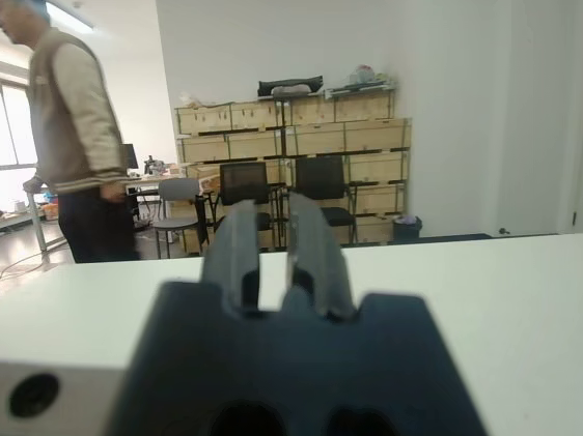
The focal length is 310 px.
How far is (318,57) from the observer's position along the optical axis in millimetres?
2860

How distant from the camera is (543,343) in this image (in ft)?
1.094

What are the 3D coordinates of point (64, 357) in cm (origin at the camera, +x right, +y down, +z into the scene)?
(-26.6, 16.5, 33.6)

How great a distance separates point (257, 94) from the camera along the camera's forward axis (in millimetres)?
2900

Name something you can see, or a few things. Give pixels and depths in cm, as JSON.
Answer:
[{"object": "person", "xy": [73, 137], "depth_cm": 109.6}]

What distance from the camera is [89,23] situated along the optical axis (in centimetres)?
368.1

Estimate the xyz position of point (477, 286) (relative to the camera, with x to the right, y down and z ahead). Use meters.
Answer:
(0.276, 0.102, 0.468)

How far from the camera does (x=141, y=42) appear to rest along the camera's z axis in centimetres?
410.4

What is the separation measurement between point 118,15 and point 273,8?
7.111 ft

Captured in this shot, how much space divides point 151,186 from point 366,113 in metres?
1.961

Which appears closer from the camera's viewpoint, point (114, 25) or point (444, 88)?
point (444, 88)

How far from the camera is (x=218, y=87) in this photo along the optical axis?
2.916 m

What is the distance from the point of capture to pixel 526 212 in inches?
102.41

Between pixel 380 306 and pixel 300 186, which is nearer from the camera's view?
pixel 380 306

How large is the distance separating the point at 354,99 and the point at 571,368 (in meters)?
2.818

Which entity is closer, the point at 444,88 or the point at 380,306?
the point at 380,306

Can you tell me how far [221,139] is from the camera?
115.07 inches

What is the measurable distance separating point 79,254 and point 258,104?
2.104 meters
